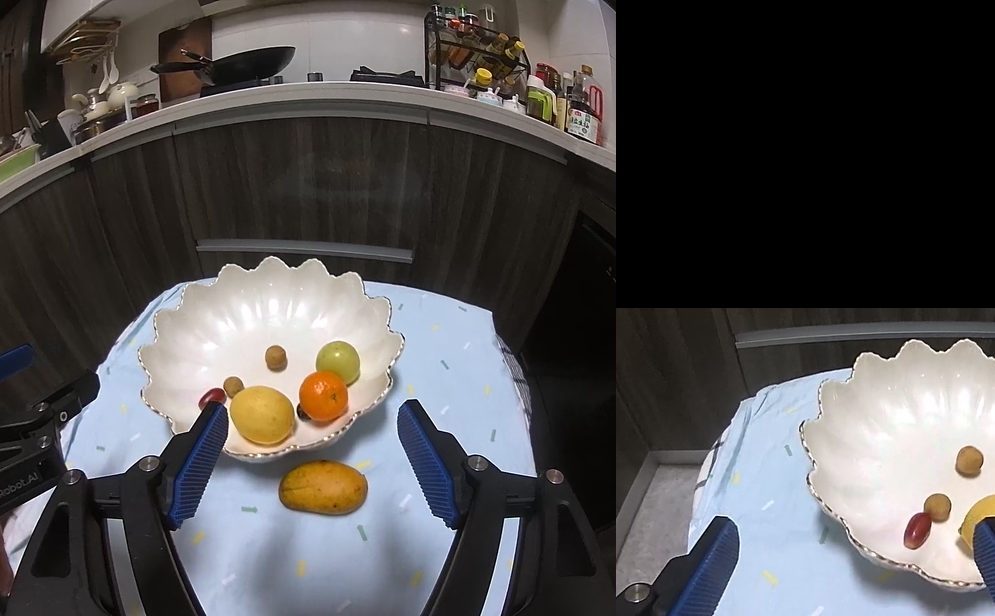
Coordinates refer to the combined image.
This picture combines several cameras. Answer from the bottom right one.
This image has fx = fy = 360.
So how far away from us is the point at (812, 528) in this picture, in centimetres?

Somewhere near 30.9 cm.

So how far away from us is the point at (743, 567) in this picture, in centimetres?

Somewhere near 29.2 cm.

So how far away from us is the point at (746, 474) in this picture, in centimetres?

Somewhere near 36.2 cm.

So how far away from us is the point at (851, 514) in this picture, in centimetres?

Somewhere near 28.0 cm.

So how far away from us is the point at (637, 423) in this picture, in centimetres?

Somewhere near 95.4 cm.

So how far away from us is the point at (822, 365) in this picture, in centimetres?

Somewhere near 74.8 cm.

